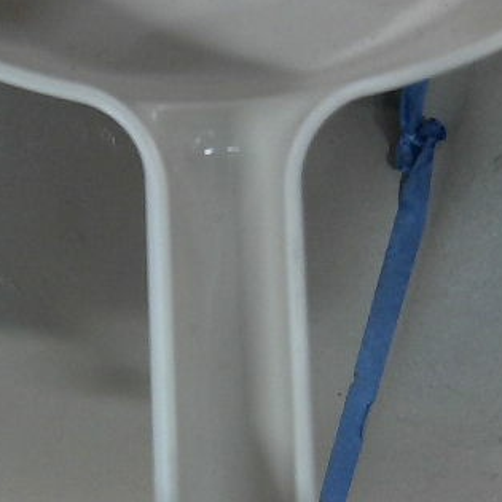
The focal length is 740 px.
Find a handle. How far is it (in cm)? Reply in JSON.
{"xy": [233, 435], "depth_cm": 14.9}
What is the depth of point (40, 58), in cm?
18.5
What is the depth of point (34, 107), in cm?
22.3
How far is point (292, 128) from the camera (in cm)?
15.2
